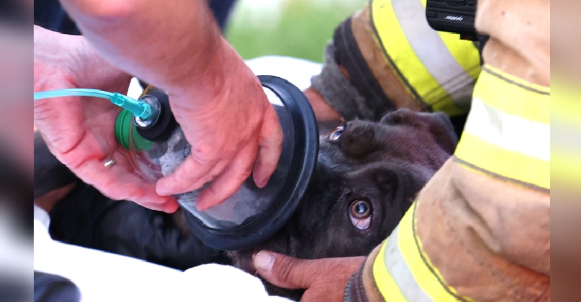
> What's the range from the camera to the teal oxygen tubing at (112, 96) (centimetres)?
About 61 cm from the camera.
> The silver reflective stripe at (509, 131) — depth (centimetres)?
Approximately 51 cm.
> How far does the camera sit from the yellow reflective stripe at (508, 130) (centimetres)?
I'd say 51 cm.
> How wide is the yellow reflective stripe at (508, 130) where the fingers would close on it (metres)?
Somewhere near 0.08 m.
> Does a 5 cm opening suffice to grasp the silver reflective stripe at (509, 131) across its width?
yes
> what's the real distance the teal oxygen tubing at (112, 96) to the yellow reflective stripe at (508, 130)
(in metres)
My estimate is 0.30 m.
